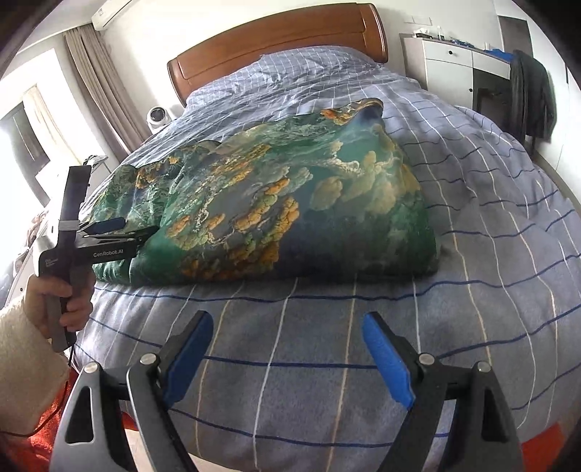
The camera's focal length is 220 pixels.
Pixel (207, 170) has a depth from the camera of 25 cm.
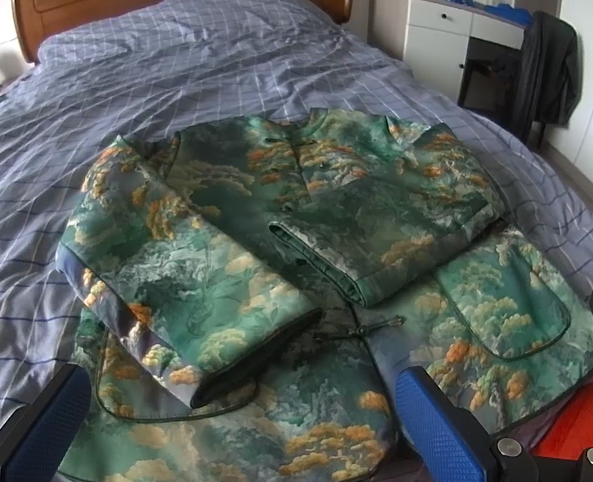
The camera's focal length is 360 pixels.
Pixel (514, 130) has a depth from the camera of 173 cm.
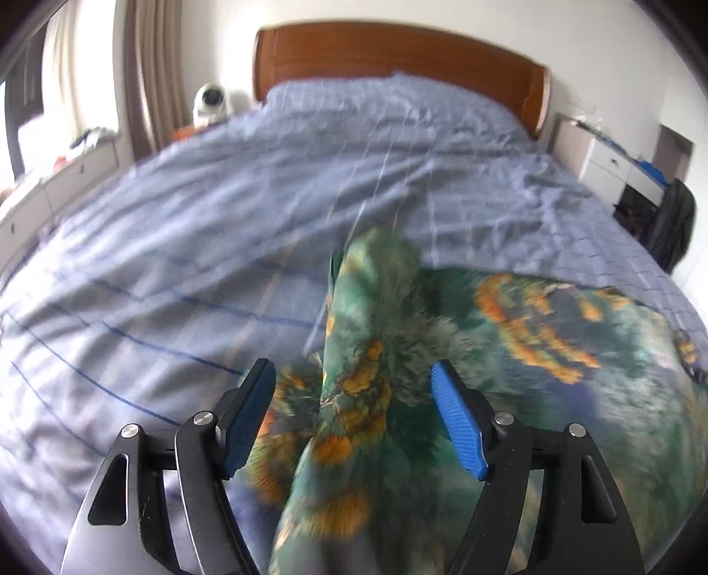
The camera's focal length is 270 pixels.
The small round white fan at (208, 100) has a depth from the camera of 131 cm.
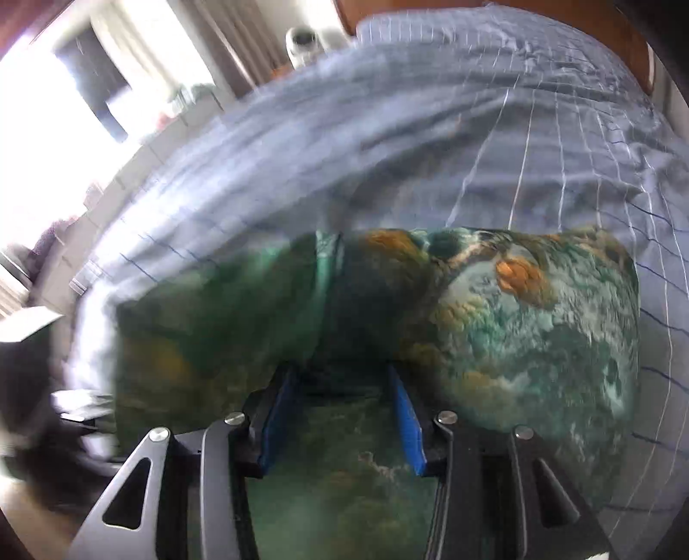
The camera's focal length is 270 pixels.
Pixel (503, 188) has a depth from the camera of 19 cm.
